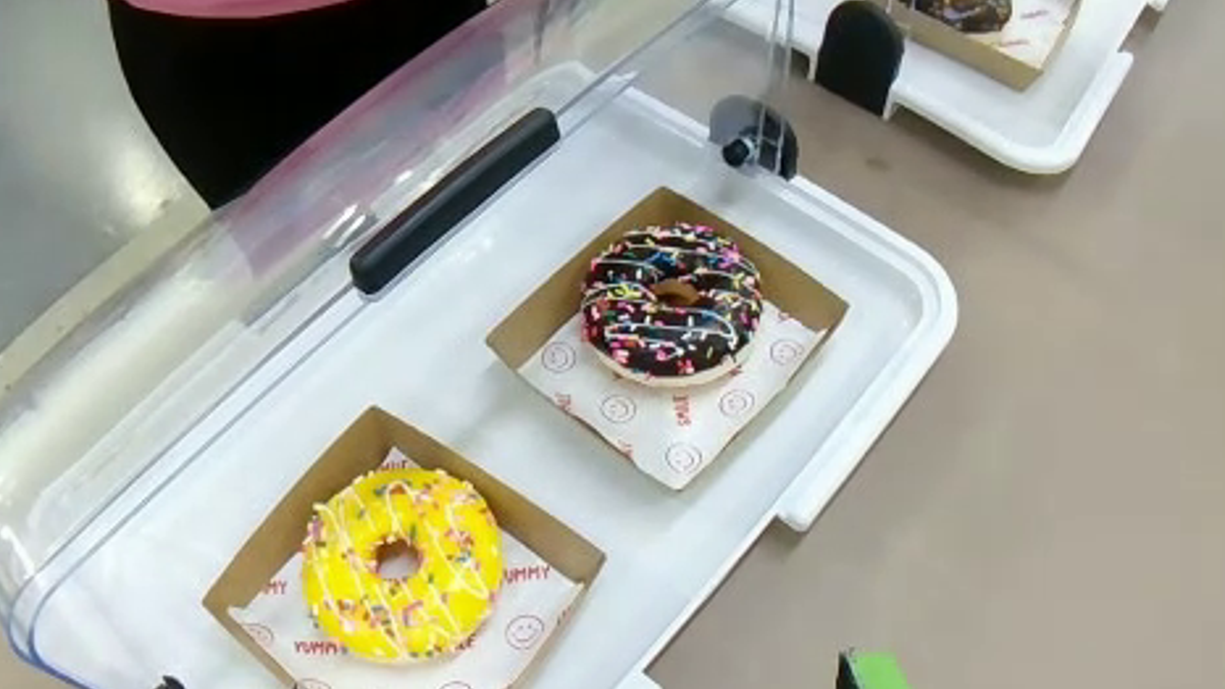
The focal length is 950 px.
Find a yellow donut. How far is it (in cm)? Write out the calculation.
Position in the image: (424, 514)
Edges: (303, 565), (500, 565)
Apparent span = 500 - 303 = 197 px
Physical span ≈ 9.1 cm
Depth = focal length * physical span / apparent span = 950 * 9.1 / 197 = 43.9 cm
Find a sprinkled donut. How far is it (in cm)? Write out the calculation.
Position in the image: (669, 303)
Edges: (582, 303), (761, 303)
Apparent span = 761 - 582 = 179 px
Physical span ≈ 9.1 cm
Depth = focal length * physical span / apparent span = 950 * 9.1 / 179 = 48.3 cm
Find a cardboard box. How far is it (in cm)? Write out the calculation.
Position in the image: (377, 435)
Edges: (284, 499), (521, 677)
Apparent span = sqrt((521 - 284)^2 + (677 - 499)^2) = 296 px
Physical span ≈ 14.1 cm
Depth = focal length * physical span / apparent span = 950 * 14.1 / 296 = 45.3 cm
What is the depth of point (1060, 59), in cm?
60.0
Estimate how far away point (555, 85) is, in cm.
35.5
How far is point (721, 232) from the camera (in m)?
0.508
